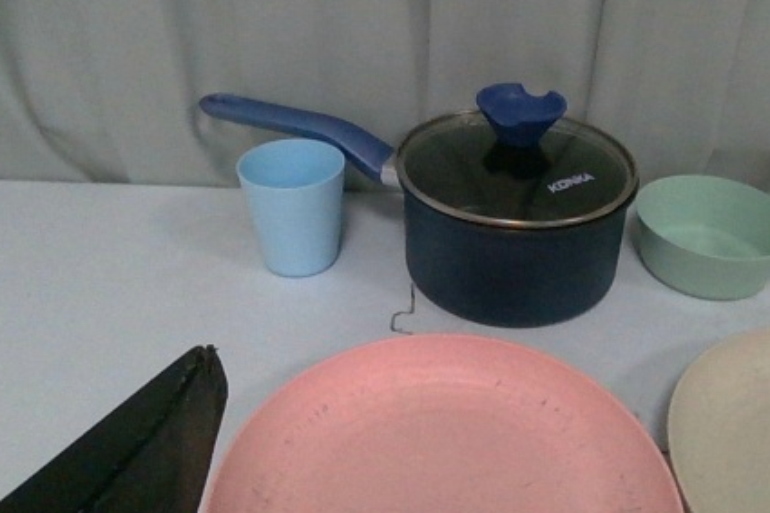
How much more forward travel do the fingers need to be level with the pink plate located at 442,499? around 6.7 inches
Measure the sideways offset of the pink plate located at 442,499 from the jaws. left: 0.2 inches
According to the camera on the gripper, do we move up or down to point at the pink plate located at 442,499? down
